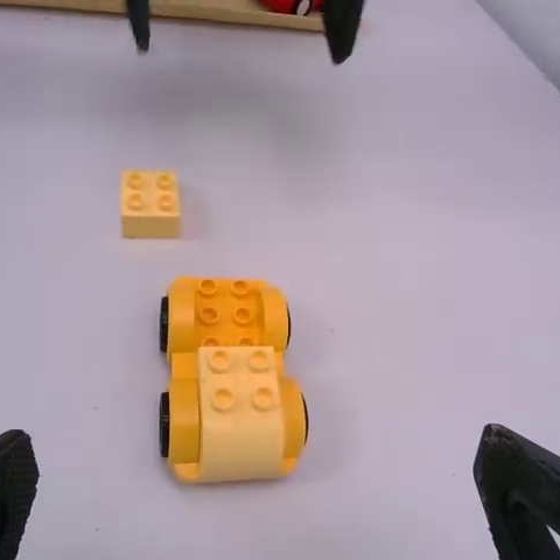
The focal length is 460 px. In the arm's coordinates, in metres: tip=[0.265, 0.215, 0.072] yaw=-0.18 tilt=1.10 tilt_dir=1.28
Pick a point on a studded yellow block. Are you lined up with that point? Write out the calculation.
Studded yellow block: at (149, 193)
Spot straight below the gripper: (200, 534)
Gap right in the image ≈ -0.040 m
Gap up in the image ≈ 0.165 m
Image right, in the arm's axes = (cos(yaw), sin(yaw)) = (cos(-0.18), sin(-0.18)) = (0.984, -0.179)
Image up, in the arm's axes = (-sin(yaw), cos(yaw)) = (0.179, 0.984)
Move = gap right × image right + gap up × image up = -0.040 × (0.984, -0.179) + 0.165 × (0.179, 0.984) = (-0.010, 0.170) m
New position = tip + move = (0.265, 0.215) + (-0.010, 0.170) = (0.255, 0.385) m
Distance to move = √((-0.010)² + 0.170²) = 0.170 m
Lined up (within 0.02 m)? 0.170 ≥ 0.02, so no
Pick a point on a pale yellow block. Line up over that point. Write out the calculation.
Pale yellow block: at (238, 376)
Spot straight below the gripper: (200, 534)
Gap right in the image ≈ 0.008 m
Gap up in the image ≈ 0.050 m
Image right, in the arm's axes = (cos(yaw), sin(yaw)) = (cos(-0.18), sin(-0.18)) = (0.984, -0.179)
Image up, in the arm's axes = (-sin(yaw), cos(yaw)) = (0.179, 0.984)
Move = gap right × image right + gap up × image up = 0.008 × (0.984, -0.179) + 0.050 × (0.179, 0.984) = (0.017, 0.048) m
New position = tip + move = (0.265, 0.215) + (0.017, 0.048) = (0.282, 0.263) m
Distance to move = √(0.017² + 0.048²) = 0.051 m
Lined up already (within 0.02 m)? 0.051 ≥ 0.02, so no
